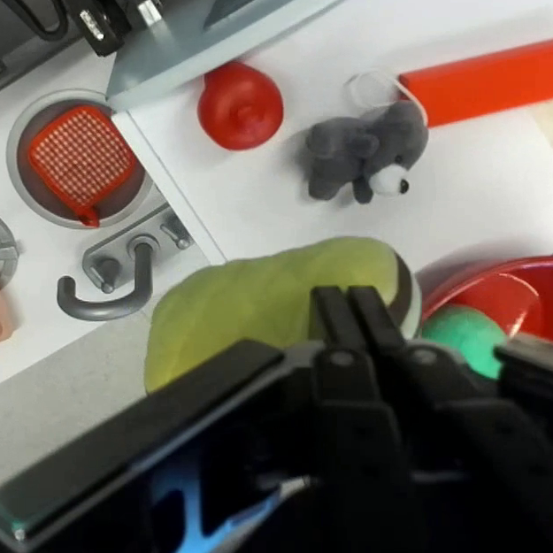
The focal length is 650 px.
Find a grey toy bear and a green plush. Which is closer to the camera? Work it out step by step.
Grey toy bear: at (365, 152), depth: about 31.8 cm
Green plush: at (240, 301), depth: about 17.8 cm
Depths: 17.8 < 31.8
Answer: green plush
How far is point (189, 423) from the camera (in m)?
0.11
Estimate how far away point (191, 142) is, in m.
0.35
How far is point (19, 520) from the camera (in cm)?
8.5
